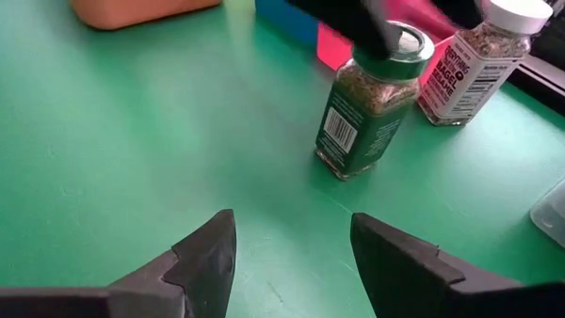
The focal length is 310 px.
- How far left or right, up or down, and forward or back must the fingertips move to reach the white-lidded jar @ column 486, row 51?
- Right 15.5 cm / up 5.9 cm / forward 15.5 cm.
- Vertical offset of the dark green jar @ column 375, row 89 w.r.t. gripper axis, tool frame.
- Up 3.6 cm.
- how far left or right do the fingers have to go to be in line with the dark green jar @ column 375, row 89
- Right 5.2 cm.
